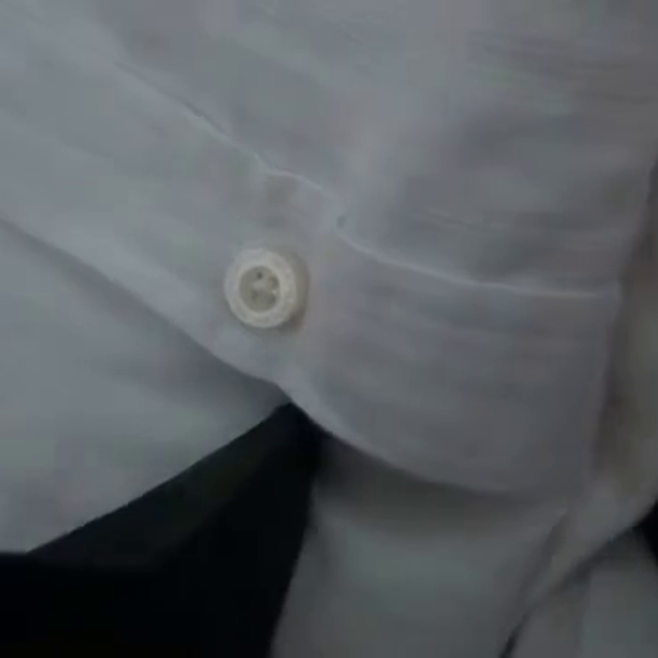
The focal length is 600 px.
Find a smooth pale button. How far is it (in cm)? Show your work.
Pixel: (264, 289)
Endpoints: (265, 249), (265, 329)
Apparent span = 329 - 249 = 80 px
Actual span ≈ 1.3 cm
Distance = focal length · actual span / apparent span = 600 · 1.3 / 80 = 9.8 cm
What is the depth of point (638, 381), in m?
0.09
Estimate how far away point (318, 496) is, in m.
0.10
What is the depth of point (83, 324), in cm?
10.7
